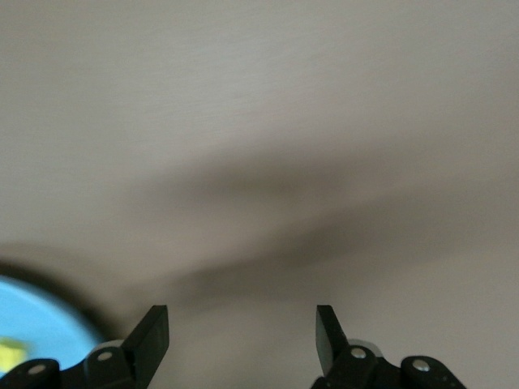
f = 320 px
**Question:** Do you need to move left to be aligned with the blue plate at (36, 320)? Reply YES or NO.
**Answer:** YES

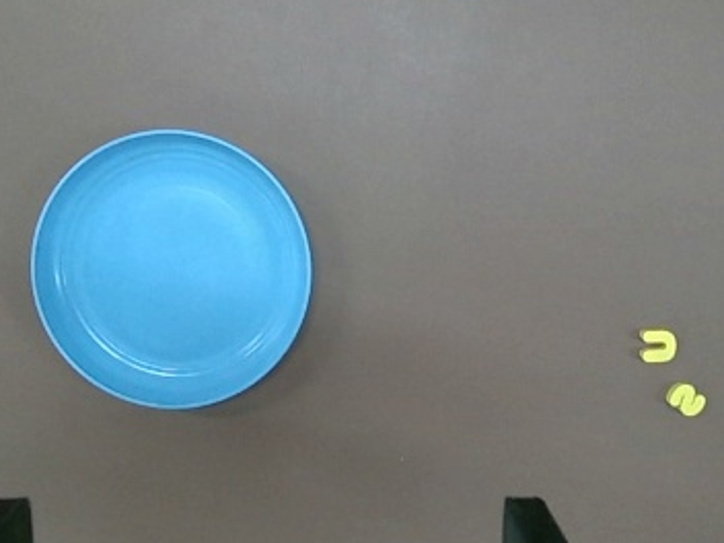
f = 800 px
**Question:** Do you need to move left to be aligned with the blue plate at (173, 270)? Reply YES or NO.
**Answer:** YES

